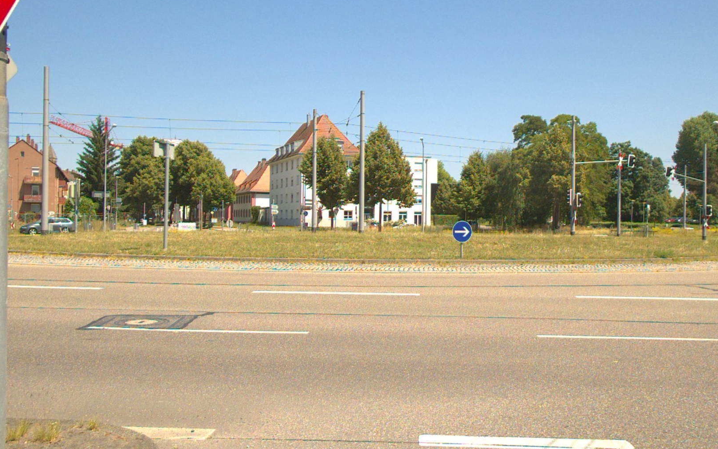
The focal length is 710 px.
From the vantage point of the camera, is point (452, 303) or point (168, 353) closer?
point (168, 353)

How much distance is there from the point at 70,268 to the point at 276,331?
11314mm

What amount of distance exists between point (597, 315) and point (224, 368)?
6002 mm

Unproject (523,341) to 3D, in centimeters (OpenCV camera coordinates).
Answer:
(198, 134, 853)

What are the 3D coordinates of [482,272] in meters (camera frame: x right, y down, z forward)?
(3.04, 1.14, 17.50)

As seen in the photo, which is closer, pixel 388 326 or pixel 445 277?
pixel 388 326

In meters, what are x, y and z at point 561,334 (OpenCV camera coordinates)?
(2.57, 1.33, 8.98)

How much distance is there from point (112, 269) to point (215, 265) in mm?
2465

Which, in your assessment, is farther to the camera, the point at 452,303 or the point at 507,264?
the point at 507,264

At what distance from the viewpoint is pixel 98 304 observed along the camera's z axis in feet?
38.3

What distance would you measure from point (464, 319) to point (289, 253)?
35.9 feet

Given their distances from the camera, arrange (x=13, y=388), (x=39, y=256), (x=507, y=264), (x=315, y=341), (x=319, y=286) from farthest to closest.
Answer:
(x=39, y=256)
(x=507, y=264)
(x=319, y=286)
(x=315, y=341)
(x=13, y=388)

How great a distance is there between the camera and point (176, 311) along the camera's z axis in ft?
36.1

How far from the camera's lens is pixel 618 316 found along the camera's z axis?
416 inches

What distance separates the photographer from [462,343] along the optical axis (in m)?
8.34

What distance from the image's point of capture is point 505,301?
39.7ft

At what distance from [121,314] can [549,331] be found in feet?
20.0

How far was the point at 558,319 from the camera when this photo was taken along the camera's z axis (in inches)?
400

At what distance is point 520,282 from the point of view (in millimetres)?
15132

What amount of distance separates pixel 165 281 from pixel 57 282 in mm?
2169

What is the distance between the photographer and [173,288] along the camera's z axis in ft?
45.7

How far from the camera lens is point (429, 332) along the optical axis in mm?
9123

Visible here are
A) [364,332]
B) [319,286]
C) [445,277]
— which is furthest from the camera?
[445,277]
